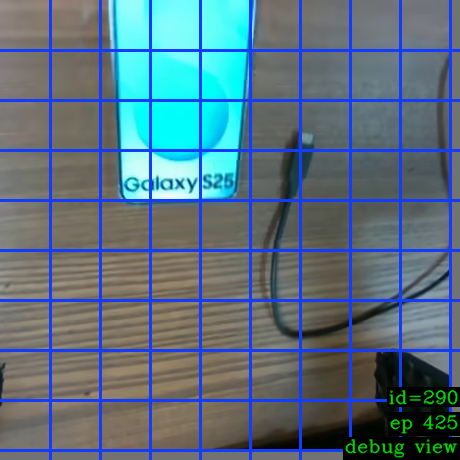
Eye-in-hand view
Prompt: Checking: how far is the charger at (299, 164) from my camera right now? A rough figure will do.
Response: Approximately 25 cm.

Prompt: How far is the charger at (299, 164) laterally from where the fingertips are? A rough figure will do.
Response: 6 cm to the right.

